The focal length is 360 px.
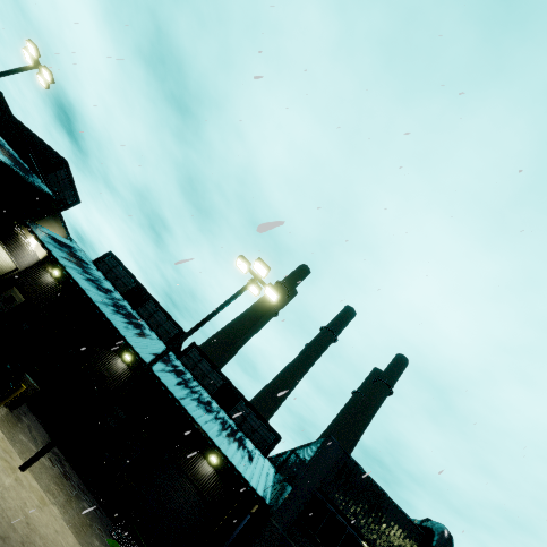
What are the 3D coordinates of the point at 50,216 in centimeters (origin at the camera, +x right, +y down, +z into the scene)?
(-1656, -426, 2700)

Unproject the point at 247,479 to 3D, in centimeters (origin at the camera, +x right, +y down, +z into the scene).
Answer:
(-140, 1108, 2026)

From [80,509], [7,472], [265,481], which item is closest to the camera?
[7,472]

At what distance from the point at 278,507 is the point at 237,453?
4.52 metres

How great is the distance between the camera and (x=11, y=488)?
9274 millimetres

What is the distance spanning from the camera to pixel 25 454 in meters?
13.0

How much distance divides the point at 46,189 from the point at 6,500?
74.2ft

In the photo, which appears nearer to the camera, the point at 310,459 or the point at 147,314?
the point at 310,459

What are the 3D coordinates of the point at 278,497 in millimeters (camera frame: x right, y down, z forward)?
(274, 12895, 21699)

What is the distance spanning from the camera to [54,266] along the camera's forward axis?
29.6 meters

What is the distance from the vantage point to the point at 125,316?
26022 mm

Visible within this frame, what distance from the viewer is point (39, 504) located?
10211 millimetres

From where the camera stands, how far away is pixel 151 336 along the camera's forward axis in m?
27.4

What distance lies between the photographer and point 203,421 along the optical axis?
71.7 ft

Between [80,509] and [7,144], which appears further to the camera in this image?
[7,144]

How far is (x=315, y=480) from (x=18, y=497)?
562 inches

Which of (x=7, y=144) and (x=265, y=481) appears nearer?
(x=265, y=481)

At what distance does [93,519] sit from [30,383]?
605cm

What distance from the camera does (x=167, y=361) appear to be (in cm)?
2561

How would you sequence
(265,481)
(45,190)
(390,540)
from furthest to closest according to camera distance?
(45,190) → (265,481) → (390,540)

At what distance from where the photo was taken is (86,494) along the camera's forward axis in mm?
17374

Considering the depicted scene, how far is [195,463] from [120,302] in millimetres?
12642

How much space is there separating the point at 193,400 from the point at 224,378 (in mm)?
7953
